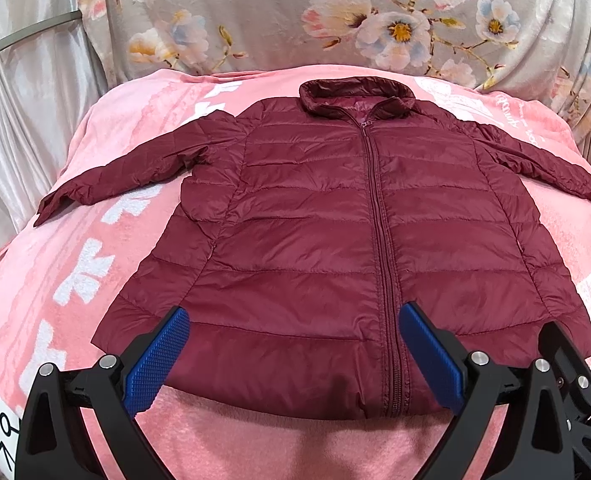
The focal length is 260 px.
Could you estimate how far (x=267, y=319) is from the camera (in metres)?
0.188

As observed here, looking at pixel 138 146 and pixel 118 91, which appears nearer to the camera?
pixel 138 146

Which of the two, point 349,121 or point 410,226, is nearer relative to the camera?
point 410,226

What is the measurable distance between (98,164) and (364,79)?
61.8 centimetres

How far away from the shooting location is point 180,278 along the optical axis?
0.234 m

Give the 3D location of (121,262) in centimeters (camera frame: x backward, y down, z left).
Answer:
(-27.1, 3.0, 21.7)

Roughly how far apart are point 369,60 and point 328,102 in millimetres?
283

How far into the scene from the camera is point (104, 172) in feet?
1.327

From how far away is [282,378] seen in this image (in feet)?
0.496

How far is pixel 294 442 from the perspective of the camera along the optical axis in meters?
0.148

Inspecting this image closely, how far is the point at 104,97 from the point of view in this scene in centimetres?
52.8

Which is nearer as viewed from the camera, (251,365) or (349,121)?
(251,365)

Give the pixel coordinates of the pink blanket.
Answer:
(250, 453)

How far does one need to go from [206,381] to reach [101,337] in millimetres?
120

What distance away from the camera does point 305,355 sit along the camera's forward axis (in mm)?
163

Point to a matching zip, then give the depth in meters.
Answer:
(380, 226), 0.256 meters

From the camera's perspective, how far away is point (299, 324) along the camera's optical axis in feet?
0.600

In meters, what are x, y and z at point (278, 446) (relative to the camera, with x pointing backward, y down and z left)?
(-0.146, 0.153, 0.012)

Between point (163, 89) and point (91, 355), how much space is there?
26.46 inches
